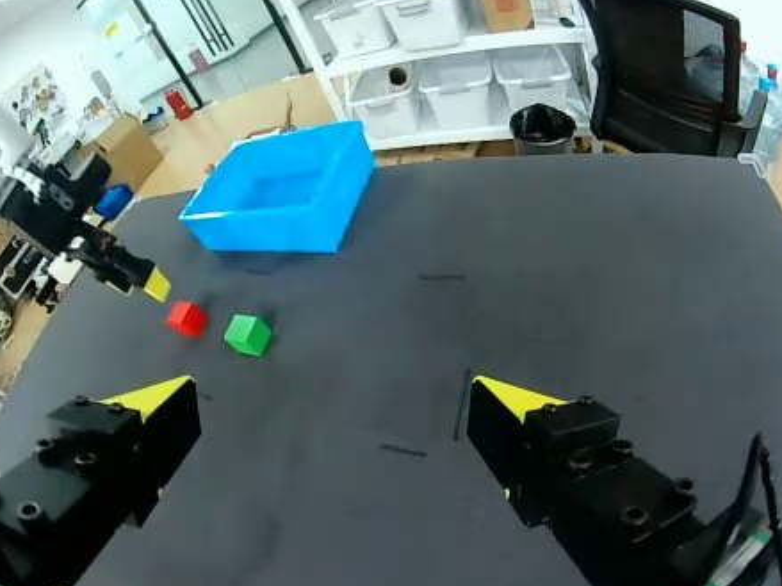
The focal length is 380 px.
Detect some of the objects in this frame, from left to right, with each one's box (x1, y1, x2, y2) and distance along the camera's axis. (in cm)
- brown cardboard box: [82, 114, 164, 191]; 277.4 cm
- red cube: [166, 301, 208, 338]; 40.2 cm
- blue plastic bin: [180, 121, 374, 253]; 53.3 cm
- green cube: [224, 315, 273, 358]; 34.5 cm
- white metal shelf: [324, 25, 588, 77]; 113.2 cm
- white plastic storage box: [349, 68, 420, 139]; 153.6 cm
- white plastic storage box: [419, 52, 493, 128]; 133.9 cm
- white plastic storage box: [493, 46, 572, 114]; 129.8 cm
- black trash can: [509, 103, 577, 155]; 125.0 cm

